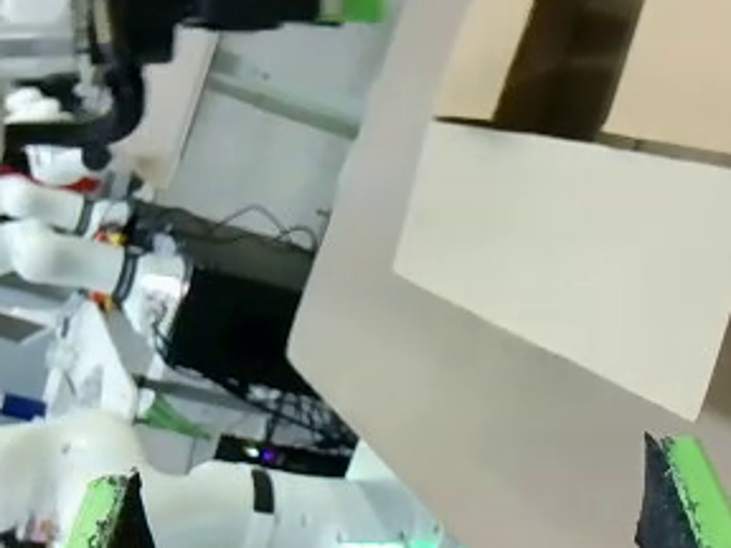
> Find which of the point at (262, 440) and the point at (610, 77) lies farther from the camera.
point at (262, 440)
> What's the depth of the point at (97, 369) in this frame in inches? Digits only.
85.6
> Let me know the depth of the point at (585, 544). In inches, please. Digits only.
23.6
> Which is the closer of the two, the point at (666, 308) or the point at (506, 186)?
point at (666, 308)
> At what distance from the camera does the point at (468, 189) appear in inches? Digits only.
25.1
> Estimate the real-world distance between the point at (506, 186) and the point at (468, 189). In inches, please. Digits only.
1.8
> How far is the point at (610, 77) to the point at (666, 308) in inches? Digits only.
11.8
